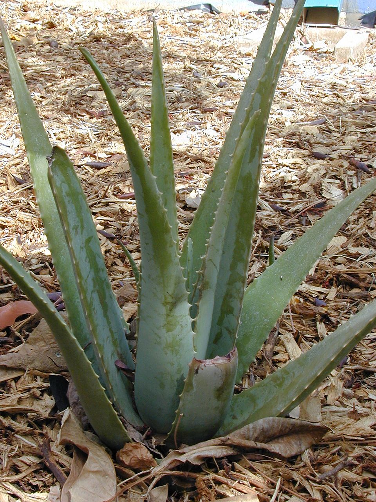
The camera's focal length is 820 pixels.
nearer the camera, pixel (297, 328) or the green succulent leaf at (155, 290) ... green succulent leaf at (155, 290)
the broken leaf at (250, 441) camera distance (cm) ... 89.2
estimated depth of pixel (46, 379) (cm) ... 98.1
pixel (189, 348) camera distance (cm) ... 86.1
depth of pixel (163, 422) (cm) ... 89.4
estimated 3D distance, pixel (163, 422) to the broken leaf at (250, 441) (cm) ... 9.7
